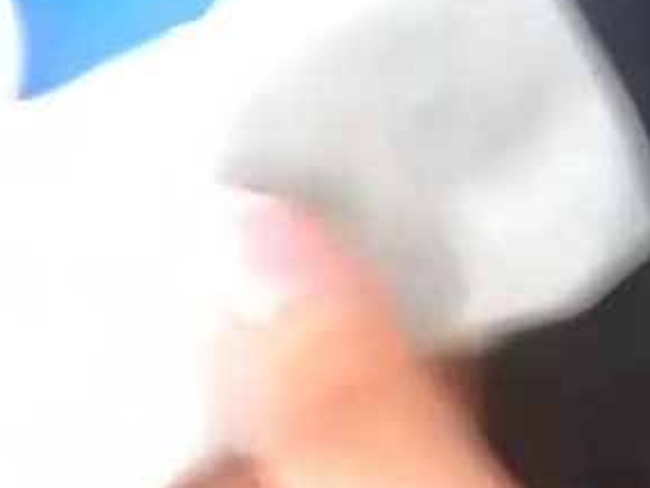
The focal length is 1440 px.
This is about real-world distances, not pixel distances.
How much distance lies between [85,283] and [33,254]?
0.40 inches

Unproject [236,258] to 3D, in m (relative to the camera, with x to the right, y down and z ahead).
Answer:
(-0.012, 0.002, 0.188)

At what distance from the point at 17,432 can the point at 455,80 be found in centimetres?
8.7

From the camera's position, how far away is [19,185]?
222 mm

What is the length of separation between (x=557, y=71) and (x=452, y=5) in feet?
0.075

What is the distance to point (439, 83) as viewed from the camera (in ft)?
0.709

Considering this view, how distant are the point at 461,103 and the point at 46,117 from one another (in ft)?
0.207

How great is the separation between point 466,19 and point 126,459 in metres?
0.084

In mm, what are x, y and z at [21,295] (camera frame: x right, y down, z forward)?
(-48, 8, 224)

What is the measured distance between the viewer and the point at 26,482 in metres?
0.224

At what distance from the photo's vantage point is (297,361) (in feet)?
0.573

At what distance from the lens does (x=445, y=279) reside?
0.226 meters

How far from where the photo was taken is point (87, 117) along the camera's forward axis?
21.5cm

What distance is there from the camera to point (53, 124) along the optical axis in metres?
0.217

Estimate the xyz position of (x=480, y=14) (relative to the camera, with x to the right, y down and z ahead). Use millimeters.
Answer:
(23, -34, 217)

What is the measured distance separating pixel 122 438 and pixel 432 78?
0.236 ft

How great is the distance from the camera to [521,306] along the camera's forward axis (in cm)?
23.2

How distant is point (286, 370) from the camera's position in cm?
17.5
